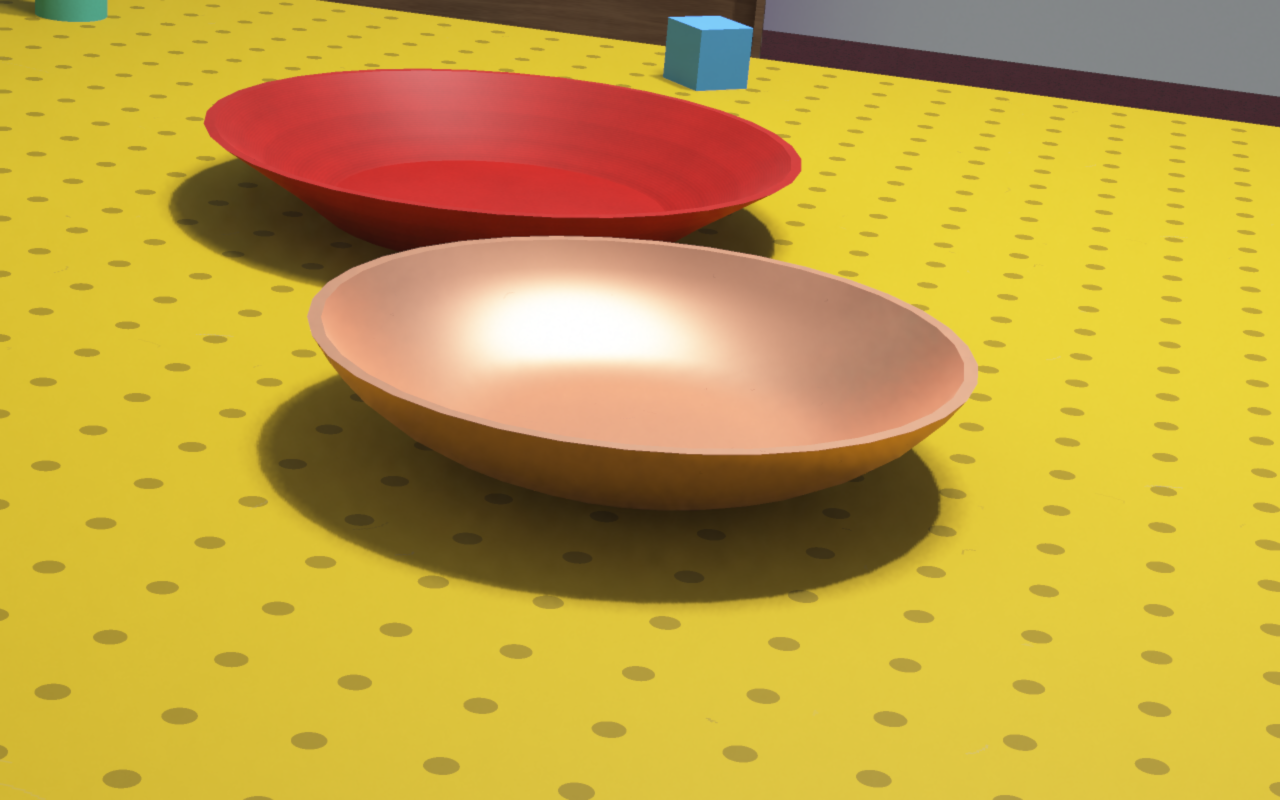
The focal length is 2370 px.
Give the depth of the spot at (391, 119) relative to the camera.
The depth is 0.748 metres.
What depth does the camera see the plate located at (498, 155) at?
0.749 metres.
From the plate located at (498, 155), how far is the spot at (716, 465)?
I get 0.312 metres.
How far does the cube located at (707, 53) lie from the point of view of this shot?
Maybe 0.887 metres.
